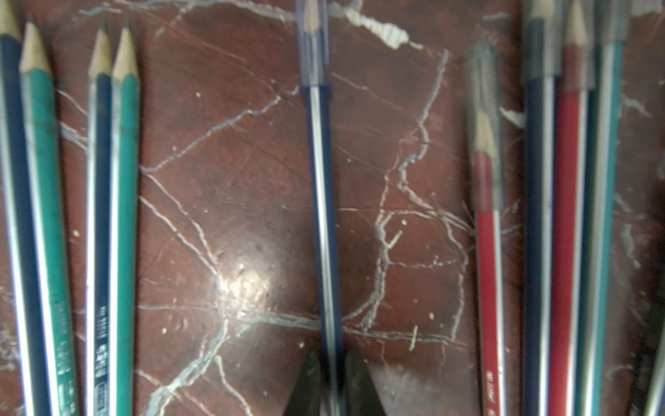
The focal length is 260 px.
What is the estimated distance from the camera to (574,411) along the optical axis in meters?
0.09

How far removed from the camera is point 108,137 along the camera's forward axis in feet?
0.28

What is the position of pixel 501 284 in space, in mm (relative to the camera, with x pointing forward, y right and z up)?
(85, 55, -24)

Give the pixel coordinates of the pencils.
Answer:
[101, 264]

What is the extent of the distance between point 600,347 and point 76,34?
7.94 inches

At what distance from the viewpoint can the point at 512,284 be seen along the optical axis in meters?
0.09

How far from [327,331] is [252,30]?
0.320 feet

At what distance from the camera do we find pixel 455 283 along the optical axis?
9.3 centimetres

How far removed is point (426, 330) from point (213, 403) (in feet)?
0.28

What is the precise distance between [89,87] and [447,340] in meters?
0.15

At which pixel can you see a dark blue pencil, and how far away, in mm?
(324, 207), 88 mm

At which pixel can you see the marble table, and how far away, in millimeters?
(229, 183), 91 millimeters

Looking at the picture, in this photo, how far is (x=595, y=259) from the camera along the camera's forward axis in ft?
0.28

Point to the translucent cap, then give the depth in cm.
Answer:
[313,43], 8.3 cm

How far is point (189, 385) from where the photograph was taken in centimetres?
9.9

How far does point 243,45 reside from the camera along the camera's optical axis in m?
0.09

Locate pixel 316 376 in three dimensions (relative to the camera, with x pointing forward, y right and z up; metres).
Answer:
(0.078, -0.005, -0.048)

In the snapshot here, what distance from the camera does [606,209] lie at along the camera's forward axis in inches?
3.25
